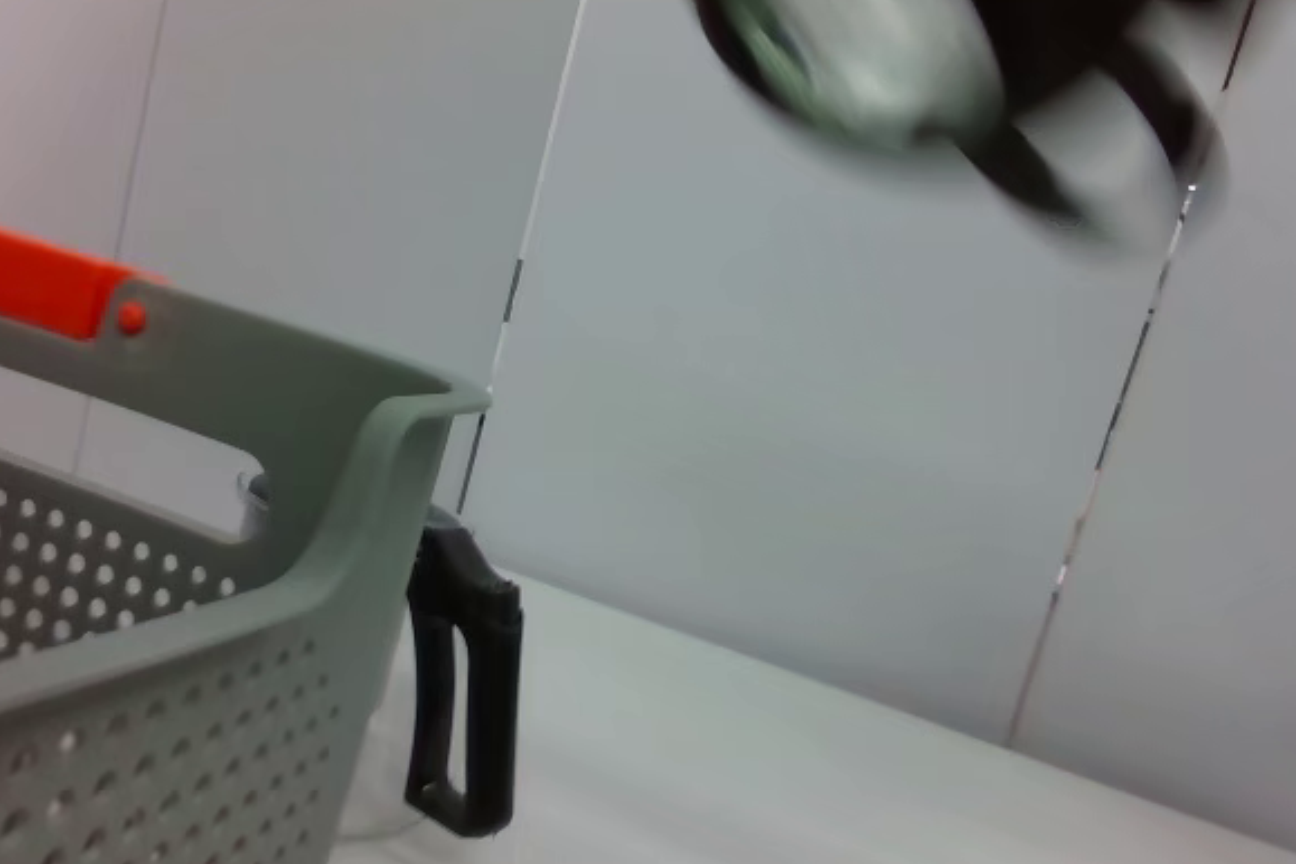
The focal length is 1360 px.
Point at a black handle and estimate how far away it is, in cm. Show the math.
Location: (459, 592)
Edge pixels: (463, 836), (466, 531)
Size in pixels = √((466 − 463)² + (836 − 531)²) = 305 px
Real size ≈ 10.9 cm
Distance = focal length × real size ÷ size in pixels = 1360 × 10.9 ÷ 305 = 48.6 cm
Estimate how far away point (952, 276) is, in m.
0.85
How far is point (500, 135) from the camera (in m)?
0.86
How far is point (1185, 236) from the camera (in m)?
0.81
